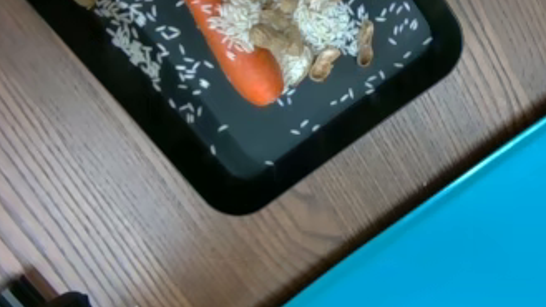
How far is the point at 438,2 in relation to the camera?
318 millimetres

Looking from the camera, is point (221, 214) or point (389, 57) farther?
point (221, 214)

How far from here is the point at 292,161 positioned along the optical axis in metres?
0.36

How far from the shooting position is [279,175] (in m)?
0.37

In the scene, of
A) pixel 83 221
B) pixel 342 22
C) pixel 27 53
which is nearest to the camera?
pixel 342 22

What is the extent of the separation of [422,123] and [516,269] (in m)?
0.14

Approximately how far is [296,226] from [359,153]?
0.07m

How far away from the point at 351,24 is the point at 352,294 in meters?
0.20

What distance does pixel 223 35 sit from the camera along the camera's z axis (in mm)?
320

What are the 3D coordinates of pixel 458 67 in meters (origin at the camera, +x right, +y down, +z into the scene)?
(0.124, -0.058, 0.346)

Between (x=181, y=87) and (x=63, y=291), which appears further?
(x=63, y=291)

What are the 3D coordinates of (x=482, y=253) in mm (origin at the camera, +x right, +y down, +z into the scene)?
(155, 74, 383)

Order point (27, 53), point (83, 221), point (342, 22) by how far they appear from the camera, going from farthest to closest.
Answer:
point (83, 221) > point (27, 53) > point (342, 22)

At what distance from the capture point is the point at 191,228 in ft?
1.29

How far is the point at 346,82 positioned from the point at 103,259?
21.2 centimetres

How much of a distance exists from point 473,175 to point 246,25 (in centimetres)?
18.2

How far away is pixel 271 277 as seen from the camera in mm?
402

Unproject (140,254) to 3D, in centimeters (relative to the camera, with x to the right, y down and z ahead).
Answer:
(-9.1, 7.1, 40.2)

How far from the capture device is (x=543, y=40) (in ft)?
1.10

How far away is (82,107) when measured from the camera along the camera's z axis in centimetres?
37.1

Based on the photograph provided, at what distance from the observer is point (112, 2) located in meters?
0.34

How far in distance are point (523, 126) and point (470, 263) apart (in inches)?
4.27

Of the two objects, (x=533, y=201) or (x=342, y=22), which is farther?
(x=533, y=201)
